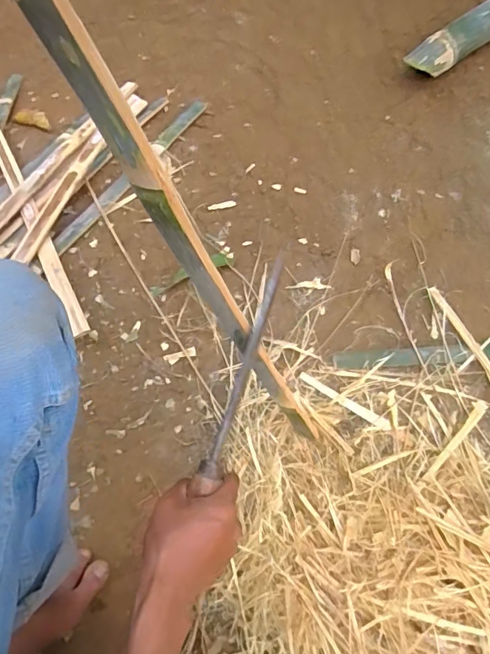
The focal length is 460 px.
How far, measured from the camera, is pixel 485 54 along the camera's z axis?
103.1 cm

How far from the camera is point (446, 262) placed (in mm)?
794

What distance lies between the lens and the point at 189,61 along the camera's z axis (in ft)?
3.518

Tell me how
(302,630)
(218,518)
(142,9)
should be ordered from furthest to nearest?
(142,9) → (302,630) → (218,518)

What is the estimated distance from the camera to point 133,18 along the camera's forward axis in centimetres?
118.2

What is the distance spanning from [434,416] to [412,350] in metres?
0.106

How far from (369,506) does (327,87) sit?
2.882 feet

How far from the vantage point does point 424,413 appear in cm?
67.7

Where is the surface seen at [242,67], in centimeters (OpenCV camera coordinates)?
(-0.5, -59.7, 106.5)

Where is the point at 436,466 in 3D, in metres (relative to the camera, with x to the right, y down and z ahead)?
(0.263, 0.190, 0.626)

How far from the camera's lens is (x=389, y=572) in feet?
1.858

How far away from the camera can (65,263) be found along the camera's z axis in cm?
85.1

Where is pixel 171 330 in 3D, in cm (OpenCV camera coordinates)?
(-12.2, 0.6, 77.3)

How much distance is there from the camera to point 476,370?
69.9cm

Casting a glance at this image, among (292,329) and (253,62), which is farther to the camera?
(253,62)

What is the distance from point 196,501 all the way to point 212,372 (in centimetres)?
32.5

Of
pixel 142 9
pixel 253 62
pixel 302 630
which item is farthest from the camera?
pixel 142 9

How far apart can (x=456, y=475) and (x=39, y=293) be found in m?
0.561

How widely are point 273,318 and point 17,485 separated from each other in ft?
1.600

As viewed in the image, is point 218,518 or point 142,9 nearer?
point 218,518

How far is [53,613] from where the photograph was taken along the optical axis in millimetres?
575

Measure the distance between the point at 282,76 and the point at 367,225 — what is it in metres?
0.467

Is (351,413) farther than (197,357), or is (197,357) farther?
(197,357)
